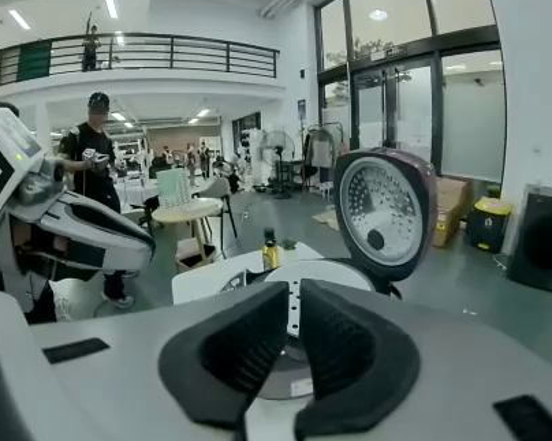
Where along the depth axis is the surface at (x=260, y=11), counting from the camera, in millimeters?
3538 mm
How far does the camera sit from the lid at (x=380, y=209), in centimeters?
39.2 cm
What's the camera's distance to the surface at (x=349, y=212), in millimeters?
497 mm
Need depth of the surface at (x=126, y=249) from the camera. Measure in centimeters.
15.9 cm
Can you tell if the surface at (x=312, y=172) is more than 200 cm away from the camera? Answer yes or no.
Yes
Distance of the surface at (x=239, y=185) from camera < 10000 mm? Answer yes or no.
Yes
